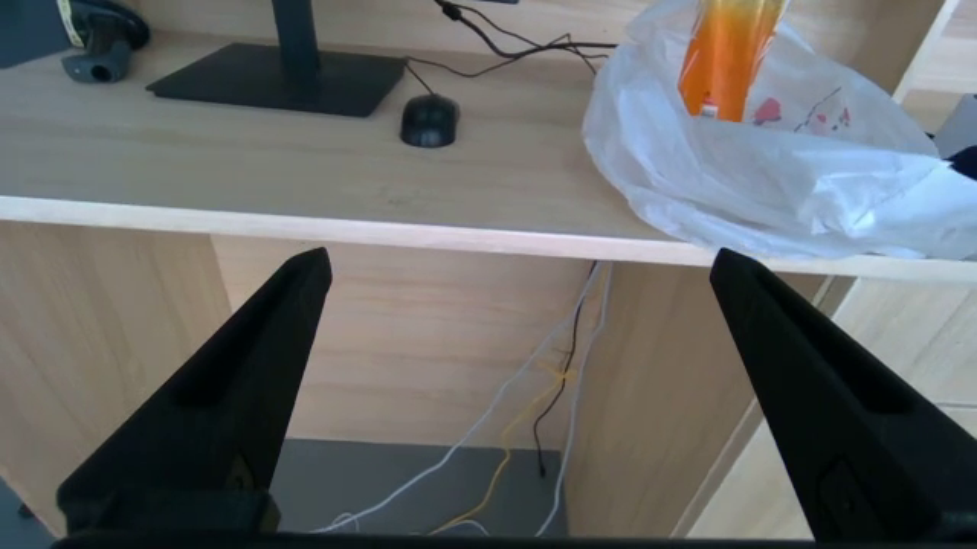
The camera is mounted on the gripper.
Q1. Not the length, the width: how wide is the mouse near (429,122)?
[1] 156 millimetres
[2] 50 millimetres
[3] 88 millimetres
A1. [2] 50 millimetres

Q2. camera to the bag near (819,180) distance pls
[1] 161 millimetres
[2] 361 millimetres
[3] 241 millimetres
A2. [3] 241 millimetres

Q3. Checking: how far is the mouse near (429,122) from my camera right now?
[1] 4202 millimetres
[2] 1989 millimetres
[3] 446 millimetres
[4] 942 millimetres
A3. [3] 446 millimetres

